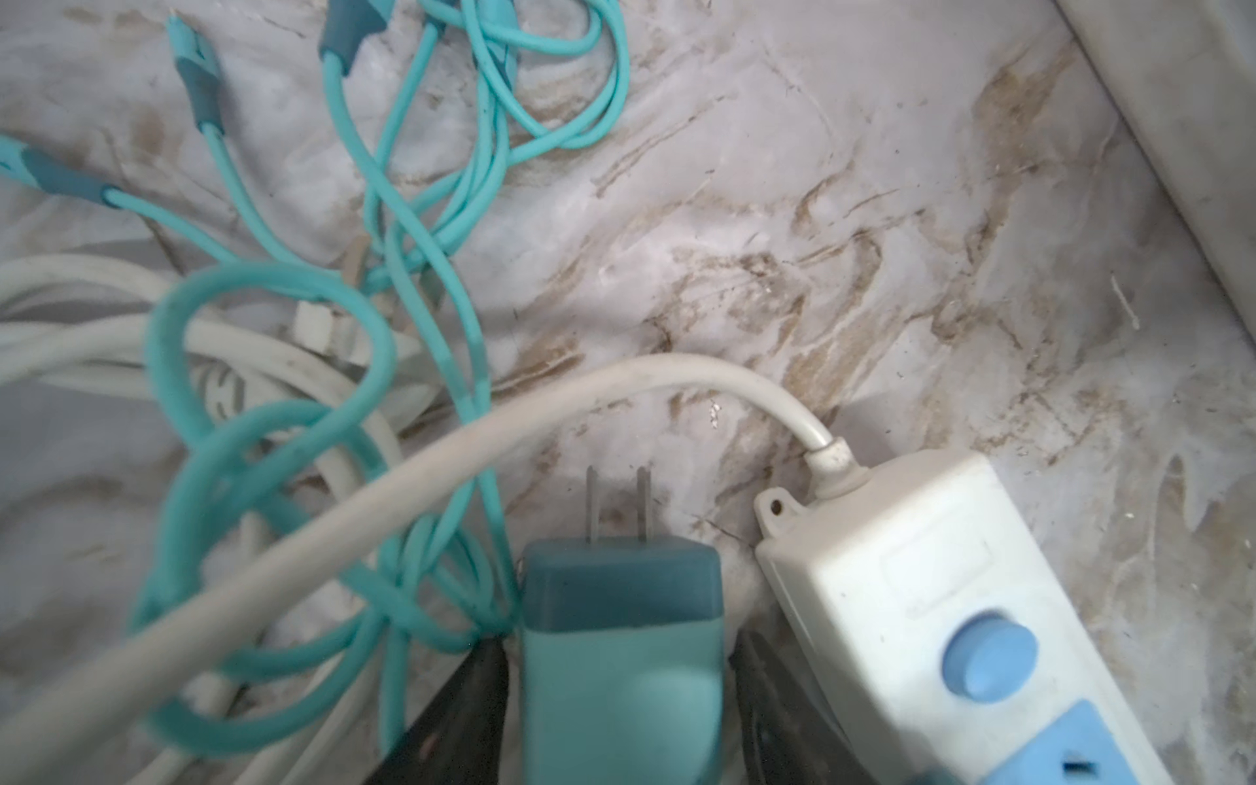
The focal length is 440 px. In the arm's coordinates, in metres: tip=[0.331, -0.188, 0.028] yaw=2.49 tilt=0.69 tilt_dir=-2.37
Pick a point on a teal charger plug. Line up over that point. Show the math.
Teal charger plug: pixel (621, 651)
Where the gripper would land: (620, 656)
Error right in the picture ≈ -0.001 m
Error up in the picture ≈ 0.005 m
Picture right, in the arm's axes = (cos(yaw), sin(yaw)) = (cos(2.49), sin(2.49)) = (-0.795, 0.606)
Picture up, in the arm's axes = (-sin(yaw), cos(yaw)) = (-0.606, -0.795)
Move = error right × picture right + error up × picture up = -0.001 × (-0.795, 0.606) + 0.005 × (-0.606, -0.795) = (-0.002, -0.005) m
Goal = tip + move = (0.331, -0.188) + (-0.002, -0.005) = (0.329, -0.193) m
Length of the move = √((-0.002)² + (-0.005)²) = 0.005 m
Already lined up (within 0.02 m)? 0.005 < 0.02, so yes
